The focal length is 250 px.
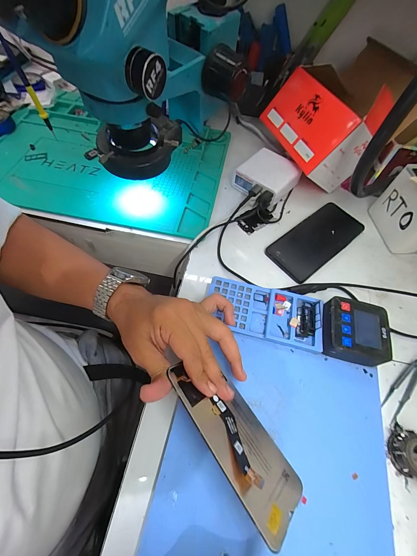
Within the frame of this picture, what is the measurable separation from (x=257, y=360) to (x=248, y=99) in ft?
1.765

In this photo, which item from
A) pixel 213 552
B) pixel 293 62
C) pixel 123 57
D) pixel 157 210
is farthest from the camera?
pixel 293 62

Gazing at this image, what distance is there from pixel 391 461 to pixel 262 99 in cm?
64.4

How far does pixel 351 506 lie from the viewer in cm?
23.4

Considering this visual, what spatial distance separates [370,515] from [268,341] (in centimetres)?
18.0

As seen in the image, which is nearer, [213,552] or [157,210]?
[213,552]

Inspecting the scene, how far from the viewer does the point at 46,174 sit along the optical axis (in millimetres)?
435

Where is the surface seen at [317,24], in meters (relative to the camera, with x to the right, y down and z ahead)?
(0.203, -0.472, 0.461)

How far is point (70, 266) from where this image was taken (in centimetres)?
30.8

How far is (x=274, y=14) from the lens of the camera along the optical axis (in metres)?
0.465

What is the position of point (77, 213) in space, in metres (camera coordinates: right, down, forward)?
(-0.208, -0.102, 0.392)

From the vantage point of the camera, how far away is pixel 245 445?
9.12 inches

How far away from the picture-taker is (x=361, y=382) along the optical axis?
0.292 metres

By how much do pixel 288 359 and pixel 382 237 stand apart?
0.280 m

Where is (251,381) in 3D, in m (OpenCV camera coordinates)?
(0.049, 0.117, 0.281)

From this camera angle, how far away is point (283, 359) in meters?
0.298

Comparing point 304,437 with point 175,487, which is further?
point 304,437

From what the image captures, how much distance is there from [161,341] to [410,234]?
1.284ft

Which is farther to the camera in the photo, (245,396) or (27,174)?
(27,174)

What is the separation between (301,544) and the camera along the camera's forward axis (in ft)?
0.716

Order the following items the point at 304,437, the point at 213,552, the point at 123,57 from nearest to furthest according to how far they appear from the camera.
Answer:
the point at 123,57 → the point at 213,552 → the point at 304,437

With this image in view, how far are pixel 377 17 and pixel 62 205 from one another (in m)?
0.670

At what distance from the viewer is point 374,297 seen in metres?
0.359
